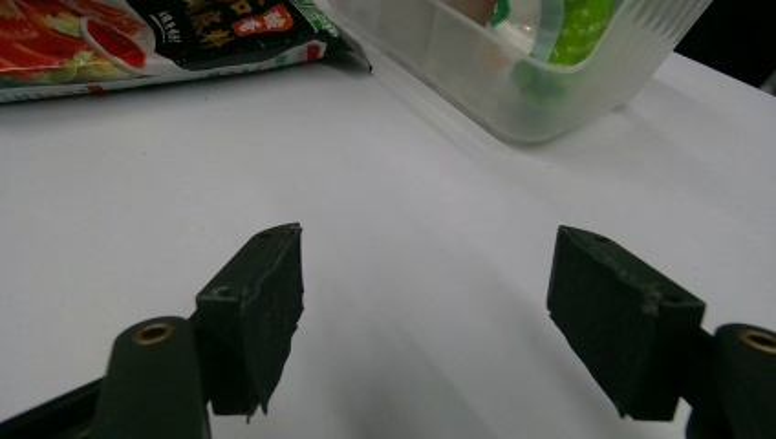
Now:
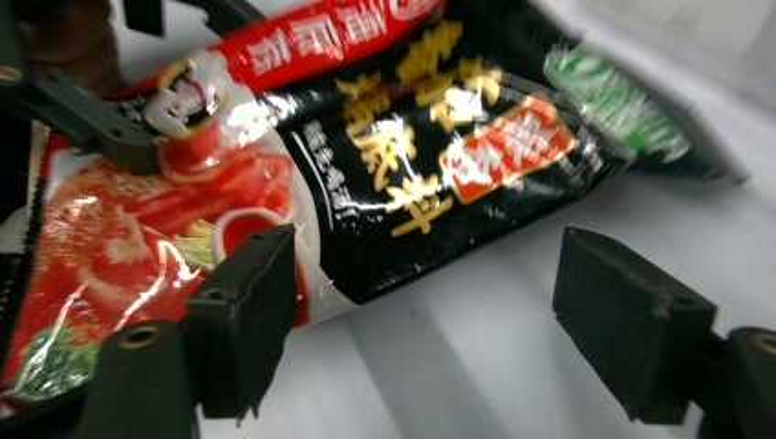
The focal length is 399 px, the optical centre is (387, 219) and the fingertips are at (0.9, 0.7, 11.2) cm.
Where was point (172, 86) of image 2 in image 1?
out of view
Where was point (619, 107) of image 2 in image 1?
[311, 12]
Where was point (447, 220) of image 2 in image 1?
[231, 43]
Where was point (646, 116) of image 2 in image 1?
[324, 19]
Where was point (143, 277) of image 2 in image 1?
[19, 28]
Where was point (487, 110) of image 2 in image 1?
[259, 9]
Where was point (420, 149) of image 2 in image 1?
[223, 19]
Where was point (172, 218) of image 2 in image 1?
[41, 3]
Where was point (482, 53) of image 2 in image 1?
out of view
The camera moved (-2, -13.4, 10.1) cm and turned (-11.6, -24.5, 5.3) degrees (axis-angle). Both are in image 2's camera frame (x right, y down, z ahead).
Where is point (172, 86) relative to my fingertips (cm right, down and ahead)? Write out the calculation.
Match in image 1: out of view, so can't triangulate
Estimated depth ≈ 17.4 cm
Right of the camera = (x - centre x) * depth / focal length = (172 - 387) * 17.4 / 399 = -9.4 cm
Down from the camera = (y - centre y) * depth / focal length = (86 - 219) * 17.4 / 399 = -5.8 cm
From the fingertips = (right, down, depth) - fingertips = (-9.4, -5.8, 17.4) - (0.9, 0.7, 11.2) = (-10.3, -6.5, 6.2) cm
Between the fingers? no
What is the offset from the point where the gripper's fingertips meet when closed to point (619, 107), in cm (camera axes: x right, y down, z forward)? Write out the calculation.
Match in image 1: (311, 12)
Lens distortion: small
Without the rotation = (311, 12) rotated by (11.6, 24.5, -5.3) degrees = (460, -104)
Shift in y = -104 - 107 = -211 px
Pixels from centre = -104 - 219 = -323 px
Depth = (focal length * move down - pixels from centre * move ahead) / shift = (399 * (-13.4) - (-323) * 10.1) / (-211) = (-5346.6 - (-3262.3)) / (-211) = -2084.3 / (-211) = 9.9 cm
Right of the camera = (x - centre x) * depth / focal length = (619 - 387) * 9.9 / 399 = 5.8 cm
Down from the camera = (y - centre y) * depth / focal length = (107 - 219) * 9.9 / 399 = -2.8 cm
From the fingertips = (right, down, depth) - fingertips = (5.8, -2.8, 9.9) - (0.9, 0.7, 11.2) = (4.9, -3.5, -1.3) cm
Between the fingers? no
